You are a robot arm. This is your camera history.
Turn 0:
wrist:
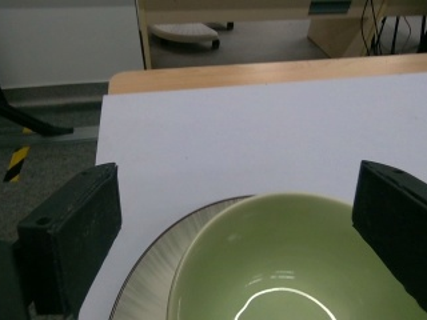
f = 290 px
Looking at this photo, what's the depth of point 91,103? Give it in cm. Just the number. 129.6
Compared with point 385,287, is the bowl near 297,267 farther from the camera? yes
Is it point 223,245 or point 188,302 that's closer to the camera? point 188,302
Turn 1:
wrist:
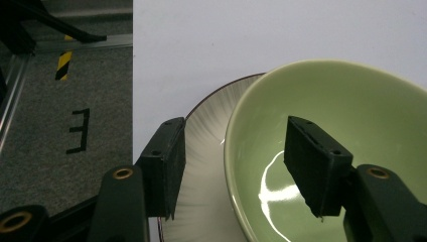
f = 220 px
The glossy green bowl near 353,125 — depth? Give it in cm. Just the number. 14.1
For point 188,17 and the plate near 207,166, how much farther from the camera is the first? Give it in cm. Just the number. 10.2
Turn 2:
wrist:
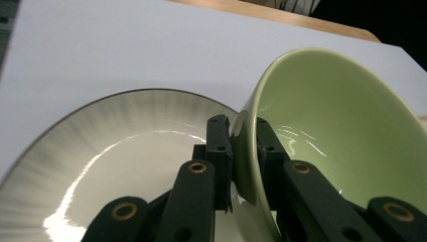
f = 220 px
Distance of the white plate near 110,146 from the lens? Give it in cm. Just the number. 15.9
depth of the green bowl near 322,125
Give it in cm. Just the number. 15.8
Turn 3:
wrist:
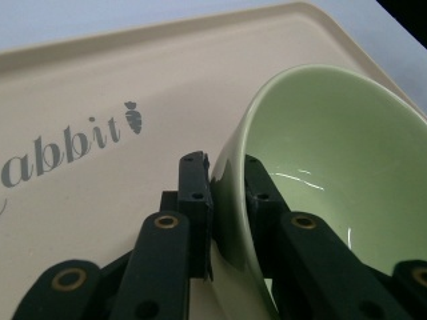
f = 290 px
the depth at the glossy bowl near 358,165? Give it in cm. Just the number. 15.4
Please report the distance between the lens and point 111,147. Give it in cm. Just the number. 13.6
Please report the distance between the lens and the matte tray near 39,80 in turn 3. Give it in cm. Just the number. 13.4
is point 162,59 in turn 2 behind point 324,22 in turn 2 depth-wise no
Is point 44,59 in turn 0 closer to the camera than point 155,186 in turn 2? no
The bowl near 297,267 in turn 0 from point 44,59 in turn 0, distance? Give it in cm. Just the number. 135.2
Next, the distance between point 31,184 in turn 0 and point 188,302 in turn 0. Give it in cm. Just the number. 101.5
